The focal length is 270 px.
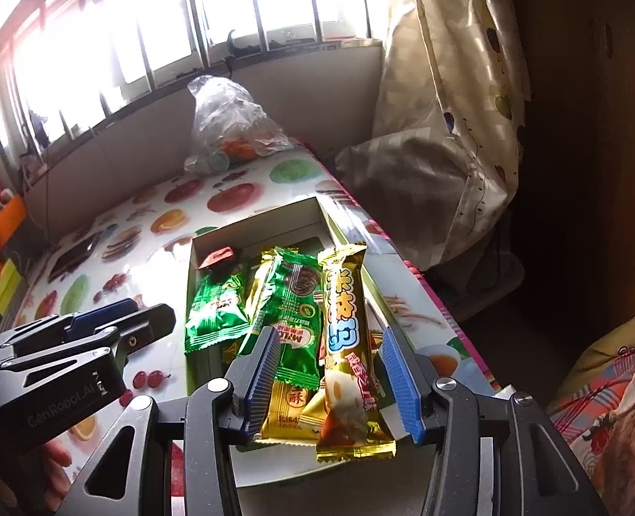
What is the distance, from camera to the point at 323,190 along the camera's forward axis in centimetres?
36.6

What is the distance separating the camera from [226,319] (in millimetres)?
185

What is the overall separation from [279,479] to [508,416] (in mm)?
115

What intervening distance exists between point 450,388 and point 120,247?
0.501m

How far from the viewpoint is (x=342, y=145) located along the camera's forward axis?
679mm

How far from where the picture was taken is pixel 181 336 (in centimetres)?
22.7

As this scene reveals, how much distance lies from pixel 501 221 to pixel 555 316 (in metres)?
0.391

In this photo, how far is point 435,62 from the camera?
15.49 inches

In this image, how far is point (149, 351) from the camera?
21.9cm

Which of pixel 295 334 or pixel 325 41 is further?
pixel 325 41

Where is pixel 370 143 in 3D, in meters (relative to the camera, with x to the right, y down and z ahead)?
(0.126, -0.280, 0.604)

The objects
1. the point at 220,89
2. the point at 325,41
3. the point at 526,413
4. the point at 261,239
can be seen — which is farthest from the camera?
the point at 325,41

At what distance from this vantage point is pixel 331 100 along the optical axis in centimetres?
60.2

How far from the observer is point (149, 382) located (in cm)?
19.3

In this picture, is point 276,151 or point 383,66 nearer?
point 276,151

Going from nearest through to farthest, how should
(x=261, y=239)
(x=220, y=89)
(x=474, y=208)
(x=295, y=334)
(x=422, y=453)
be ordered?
(x=422, y=453) → (x=295, y=334) → (x=261, y=239) → (x=220, y=89) → (x=474, y=208)

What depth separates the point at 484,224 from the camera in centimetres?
46.4

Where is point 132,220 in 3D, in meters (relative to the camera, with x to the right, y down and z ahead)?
(-0.375, -0.078, 0.449)

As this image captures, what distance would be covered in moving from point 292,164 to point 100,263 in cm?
38.8

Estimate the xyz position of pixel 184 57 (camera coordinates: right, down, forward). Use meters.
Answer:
(-0.339, -0.501, 0.473)

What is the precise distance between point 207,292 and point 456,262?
1.718 feet

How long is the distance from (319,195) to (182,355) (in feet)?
0.847
